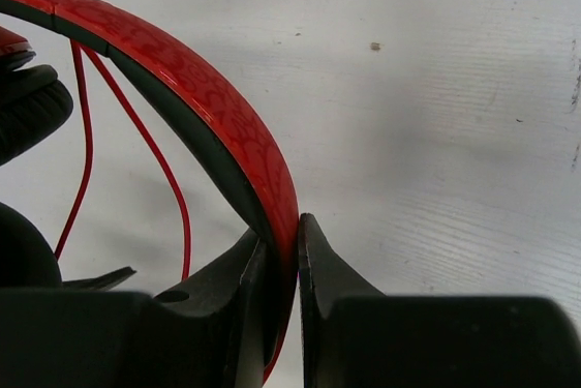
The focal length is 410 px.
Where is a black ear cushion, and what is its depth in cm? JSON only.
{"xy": [13, 126], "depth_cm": 12.2}
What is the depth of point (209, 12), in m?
0.305
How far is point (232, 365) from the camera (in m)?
0.068
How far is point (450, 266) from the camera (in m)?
0.253
